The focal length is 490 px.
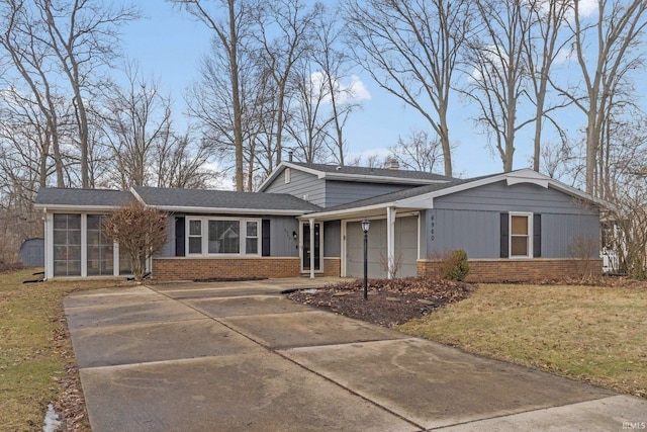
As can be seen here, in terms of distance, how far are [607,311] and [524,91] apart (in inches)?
779

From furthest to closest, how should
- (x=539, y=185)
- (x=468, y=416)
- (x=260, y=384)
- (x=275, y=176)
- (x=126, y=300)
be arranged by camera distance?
(x=275, y=176) → (x=539, y=185) → (x=126, y=300) → (x=260, y=384) → (x=468, y=416)

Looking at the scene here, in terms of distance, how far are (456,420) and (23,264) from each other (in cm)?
2542

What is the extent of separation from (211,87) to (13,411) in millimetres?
27245

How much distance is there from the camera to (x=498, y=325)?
776cm

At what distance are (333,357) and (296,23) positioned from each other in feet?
88.4

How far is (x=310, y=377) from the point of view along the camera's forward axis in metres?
5.17

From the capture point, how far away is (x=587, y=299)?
9.59m

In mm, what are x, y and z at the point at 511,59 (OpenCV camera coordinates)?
(9397, -7852, 24672)

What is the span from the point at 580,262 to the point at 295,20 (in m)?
21.7

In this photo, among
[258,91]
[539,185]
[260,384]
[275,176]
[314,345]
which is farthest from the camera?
[258,91]

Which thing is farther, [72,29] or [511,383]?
[72,29]

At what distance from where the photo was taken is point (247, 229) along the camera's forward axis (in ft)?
57.0

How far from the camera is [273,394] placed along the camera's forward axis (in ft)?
15.2

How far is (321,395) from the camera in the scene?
4617 millimetres

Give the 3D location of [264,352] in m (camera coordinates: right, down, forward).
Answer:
(-0.75, 1.73, 6.25)

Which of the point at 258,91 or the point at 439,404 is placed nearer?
the point at 439,404

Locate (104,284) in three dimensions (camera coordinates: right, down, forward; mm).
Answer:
(-6508, 2044, 14641)

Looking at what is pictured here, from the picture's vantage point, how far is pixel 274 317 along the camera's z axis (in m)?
8.83

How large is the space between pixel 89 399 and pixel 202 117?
26.5 meters

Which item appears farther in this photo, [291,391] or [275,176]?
[275,176]

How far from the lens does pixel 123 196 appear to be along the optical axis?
17.7 m

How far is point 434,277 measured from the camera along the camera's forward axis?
12531 millimetres
